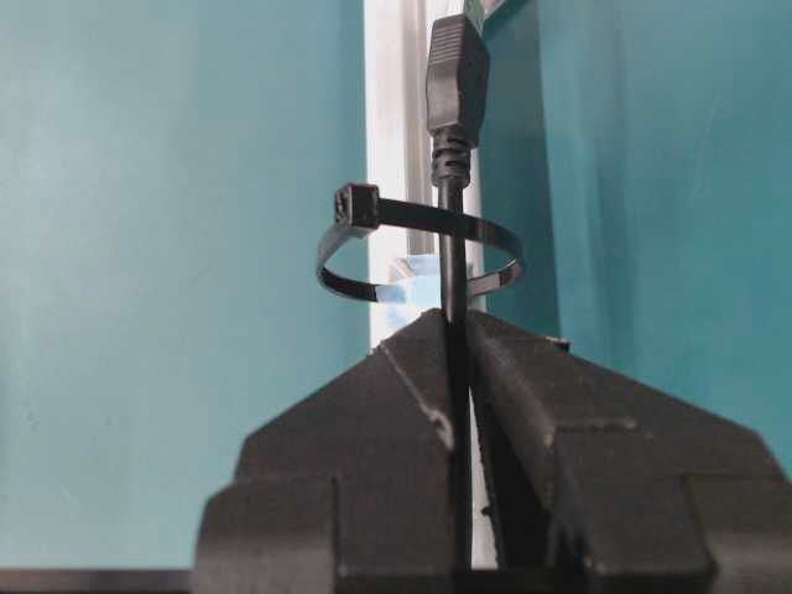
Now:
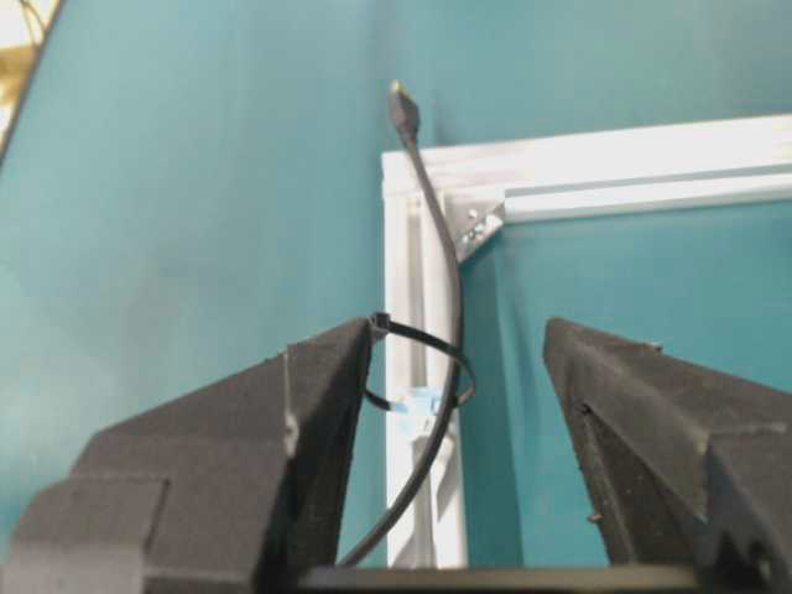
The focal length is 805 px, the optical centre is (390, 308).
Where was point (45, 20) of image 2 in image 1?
out of view
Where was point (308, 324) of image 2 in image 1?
[241, 118]
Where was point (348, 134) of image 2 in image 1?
out of view
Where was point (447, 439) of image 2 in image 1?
hidden
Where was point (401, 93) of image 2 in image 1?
out of view
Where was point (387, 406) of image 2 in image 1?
[372, 293]
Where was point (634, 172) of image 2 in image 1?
out of view
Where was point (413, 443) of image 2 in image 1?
hidden
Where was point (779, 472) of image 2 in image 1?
on the gripper
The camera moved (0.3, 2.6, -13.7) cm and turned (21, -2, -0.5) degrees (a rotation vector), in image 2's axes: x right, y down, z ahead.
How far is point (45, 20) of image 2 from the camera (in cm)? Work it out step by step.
Same point in image 1: out of view, so can't triangulate
Estimated depth ≈ 57.3 cm
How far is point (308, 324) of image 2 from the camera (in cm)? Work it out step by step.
Same point in image 1: (241, 118)
Lens distortion: small
With the camera's turn undone = (241, 118) rotated by (-21, 2, 0.5) degrees = (273, 416)
Shift in y = 416 − 324 = 92 px
Pixels from centre = 416 − 308 = 108 px
Depth = (focal length × move down − pixels from centre × move ahead) / shift = (805 × 2.6 − 108 × (-13.7)) / 92 = (2093 − (-1479.6)) / 92 = 3572.6 / 92 = 38.8 cm
